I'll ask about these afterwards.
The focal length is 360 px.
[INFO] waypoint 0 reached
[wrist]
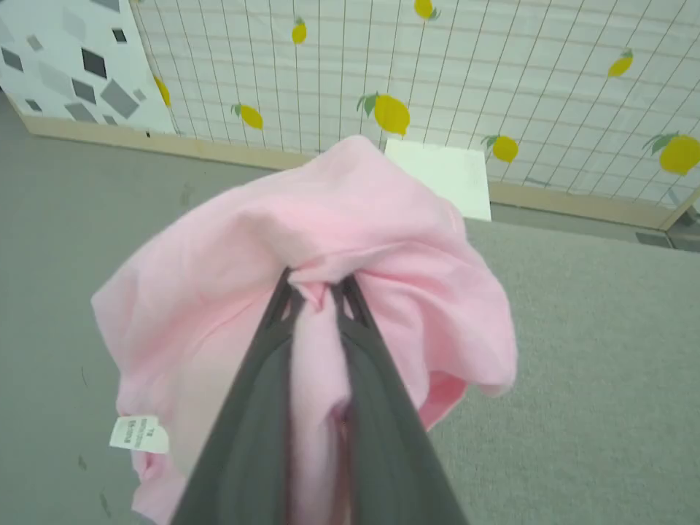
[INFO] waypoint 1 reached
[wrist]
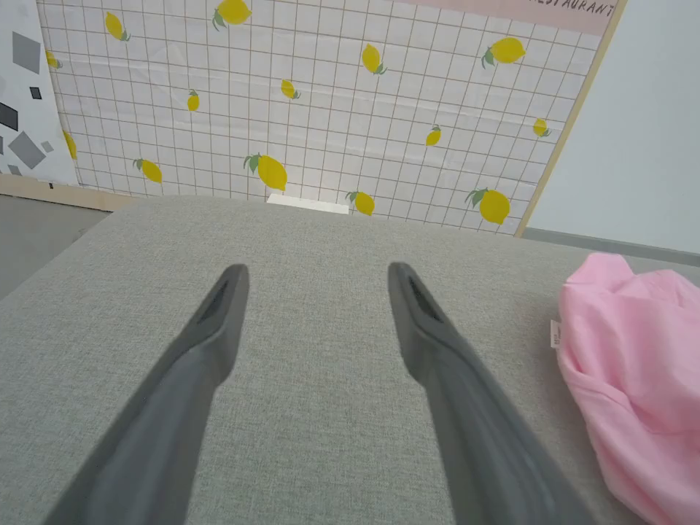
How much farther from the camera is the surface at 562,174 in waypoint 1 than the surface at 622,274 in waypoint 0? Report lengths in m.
0.702m
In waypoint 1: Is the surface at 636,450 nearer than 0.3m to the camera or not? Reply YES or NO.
YES
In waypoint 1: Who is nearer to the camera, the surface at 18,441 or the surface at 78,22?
the surface at 18,441
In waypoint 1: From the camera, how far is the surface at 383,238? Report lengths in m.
0.395m
